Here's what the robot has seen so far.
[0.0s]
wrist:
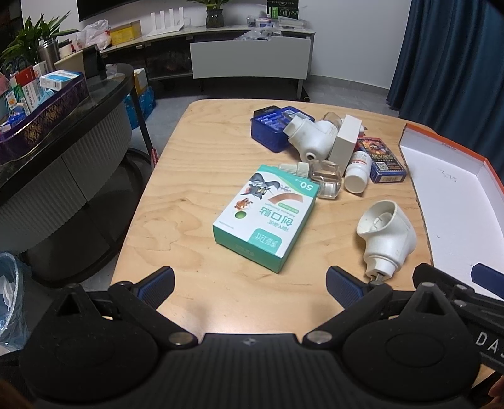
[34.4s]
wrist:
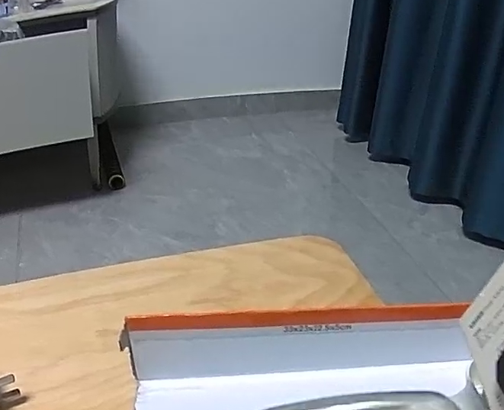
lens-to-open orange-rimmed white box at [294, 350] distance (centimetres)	32.2
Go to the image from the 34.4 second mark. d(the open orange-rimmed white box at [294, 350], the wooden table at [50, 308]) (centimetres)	18.4
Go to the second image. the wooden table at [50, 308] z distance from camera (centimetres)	38.8
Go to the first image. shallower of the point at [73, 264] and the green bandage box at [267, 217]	green bandage box at [267, 217]
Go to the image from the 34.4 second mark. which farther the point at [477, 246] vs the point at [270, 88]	point at [270, 88]
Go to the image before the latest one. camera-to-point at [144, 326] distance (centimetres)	6.4
